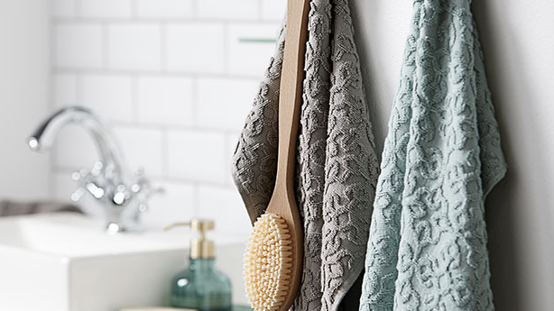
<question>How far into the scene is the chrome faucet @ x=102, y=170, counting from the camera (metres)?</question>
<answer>around 3.110 m</answer>
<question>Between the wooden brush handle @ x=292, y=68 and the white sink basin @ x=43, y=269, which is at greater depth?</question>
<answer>the white sink basin</answer>
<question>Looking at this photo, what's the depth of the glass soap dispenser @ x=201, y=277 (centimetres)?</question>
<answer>around 270.4 cm</answer>
